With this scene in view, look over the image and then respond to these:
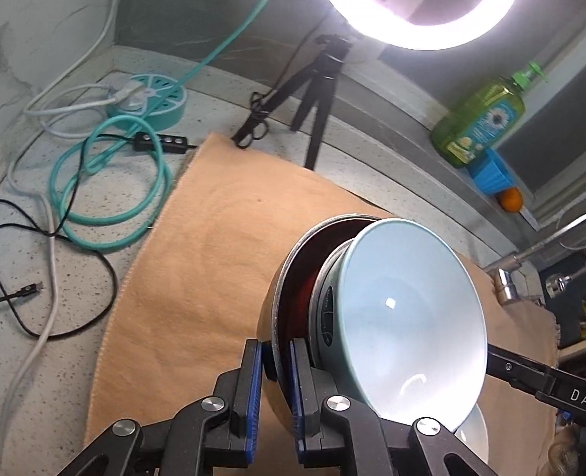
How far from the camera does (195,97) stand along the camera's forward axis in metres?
0.410

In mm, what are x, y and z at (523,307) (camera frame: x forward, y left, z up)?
(489, -522, -134)

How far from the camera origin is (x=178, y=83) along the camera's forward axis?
0.303 meters

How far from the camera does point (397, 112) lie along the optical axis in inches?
19.92

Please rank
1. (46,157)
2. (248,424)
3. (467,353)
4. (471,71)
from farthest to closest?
(471,71) → (46,157) → (467,353) → (248,424)

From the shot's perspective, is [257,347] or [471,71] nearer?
[257,347]

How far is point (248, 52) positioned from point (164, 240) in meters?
0.323

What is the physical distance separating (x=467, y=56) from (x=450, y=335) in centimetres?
55.8

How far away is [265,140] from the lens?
1.370 feet

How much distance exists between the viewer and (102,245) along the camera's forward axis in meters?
0.232

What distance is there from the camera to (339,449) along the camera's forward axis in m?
0.058

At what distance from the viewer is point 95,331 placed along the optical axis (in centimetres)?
20.0

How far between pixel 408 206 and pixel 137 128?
0.449 metres

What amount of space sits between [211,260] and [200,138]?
0.203m

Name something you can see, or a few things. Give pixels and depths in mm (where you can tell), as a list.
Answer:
- steel bowl (283, 283): 126 mm
- round power strip (150, 99): 328 mm
- tap (505, 286): 431 mm
- tripod (316, 85)
- ring light (417, 0)
- tan cloth (207, 280): 236 mm

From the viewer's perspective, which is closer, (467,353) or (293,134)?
(467,353)

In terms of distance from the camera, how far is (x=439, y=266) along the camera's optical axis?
0.148 m

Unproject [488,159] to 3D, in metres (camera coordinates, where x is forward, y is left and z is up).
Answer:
(0.483, -0.398, 0.171)
